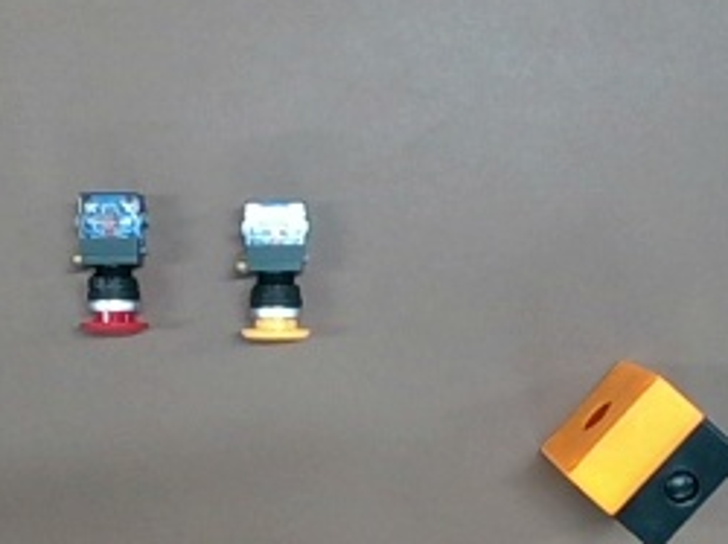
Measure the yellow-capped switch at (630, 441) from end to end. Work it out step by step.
Actual size ~ 8.3 cm
Edge pixels: (587, 400), (697, 504)
Size in the image = sqrt((697 - 587)**2 + (504 - 400)**2) = 151 px
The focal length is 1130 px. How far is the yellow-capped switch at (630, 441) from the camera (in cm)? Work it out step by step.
Distance = focal length * actual size / size in the image = 1130 * 8.3 / 151 = 62.1 cm
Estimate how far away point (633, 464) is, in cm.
59.0
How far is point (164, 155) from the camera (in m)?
0.643
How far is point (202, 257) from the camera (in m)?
0.651
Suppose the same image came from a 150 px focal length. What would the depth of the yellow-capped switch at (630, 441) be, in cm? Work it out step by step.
Distance = focal length * actual size / size in the image = 150 * 8.3 / 151 = 8.2 cm
